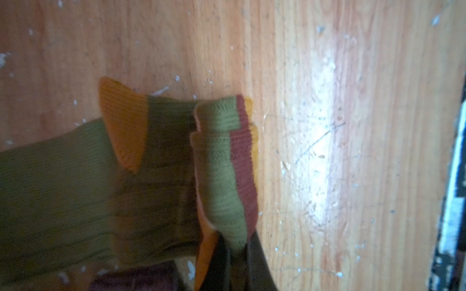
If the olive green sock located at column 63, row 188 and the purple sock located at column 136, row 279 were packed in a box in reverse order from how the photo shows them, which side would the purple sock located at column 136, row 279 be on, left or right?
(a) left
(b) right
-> (a) left
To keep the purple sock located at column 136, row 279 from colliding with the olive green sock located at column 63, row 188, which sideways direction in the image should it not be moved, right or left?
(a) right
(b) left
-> (b) left
